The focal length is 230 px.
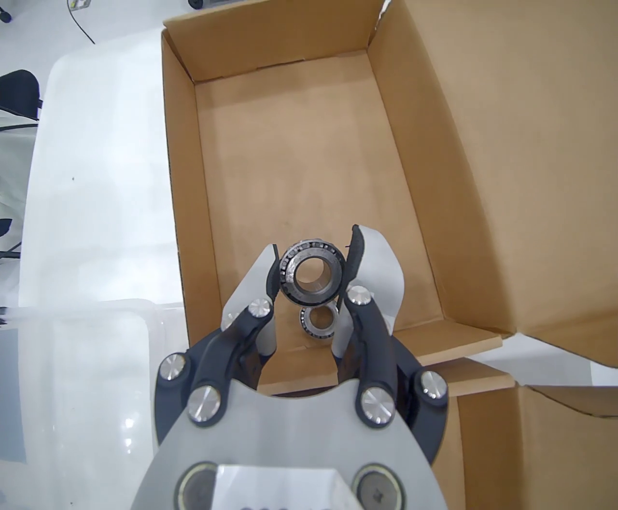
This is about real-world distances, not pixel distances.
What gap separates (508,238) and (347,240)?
0.389 ft

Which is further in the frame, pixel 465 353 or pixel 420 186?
pixel 420 186

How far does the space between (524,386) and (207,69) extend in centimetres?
38.1

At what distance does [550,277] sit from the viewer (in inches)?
5.34

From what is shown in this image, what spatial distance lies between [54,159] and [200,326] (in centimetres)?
28.2

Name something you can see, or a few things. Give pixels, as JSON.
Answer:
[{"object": "steel roller bearing", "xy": [312, 274]}]

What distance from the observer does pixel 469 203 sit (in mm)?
160

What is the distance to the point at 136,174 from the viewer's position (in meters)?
0.242

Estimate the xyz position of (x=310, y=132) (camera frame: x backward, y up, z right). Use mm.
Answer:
(-234, 114, 7)

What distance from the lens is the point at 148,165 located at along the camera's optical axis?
0.243 metres

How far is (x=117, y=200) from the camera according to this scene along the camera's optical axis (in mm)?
238

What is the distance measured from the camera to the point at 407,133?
8.20 inches

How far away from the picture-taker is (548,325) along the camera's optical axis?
13.4cm

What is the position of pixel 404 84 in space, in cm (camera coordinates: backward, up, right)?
(-20.1, 14.5, 9.1)

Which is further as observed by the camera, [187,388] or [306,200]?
[306,200]

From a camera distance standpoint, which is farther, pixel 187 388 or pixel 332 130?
pixel 332 130

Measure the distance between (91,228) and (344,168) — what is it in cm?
27.1

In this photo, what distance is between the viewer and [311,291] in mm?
130
